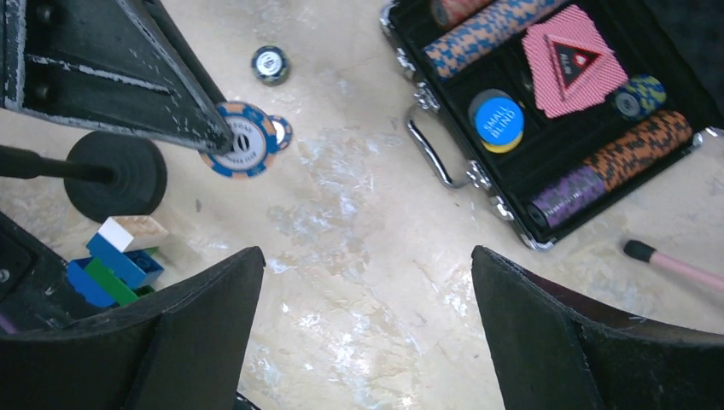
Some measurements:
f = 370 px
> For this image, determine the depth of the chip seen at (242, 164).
The estimated depth of the chip seen at (242, 164) from the camera is 19.2 cm.
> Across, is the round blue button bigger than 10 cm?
nope
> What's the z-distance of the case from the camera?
The distance between the lens and the case is 36.9 cm.
